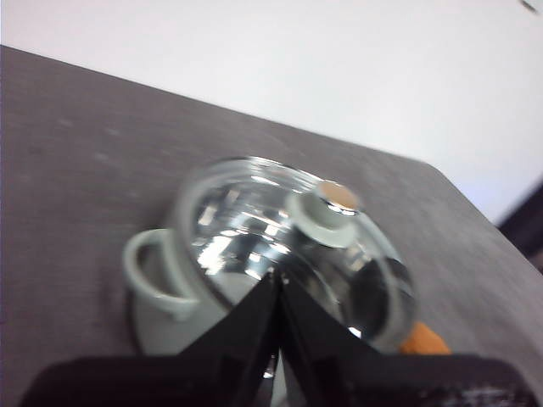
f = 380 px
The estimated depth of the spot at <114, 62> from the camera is 70.4cm.
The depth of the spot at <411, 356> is 5.7cm.
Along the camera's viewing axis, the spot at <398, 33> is 87.0cm out.
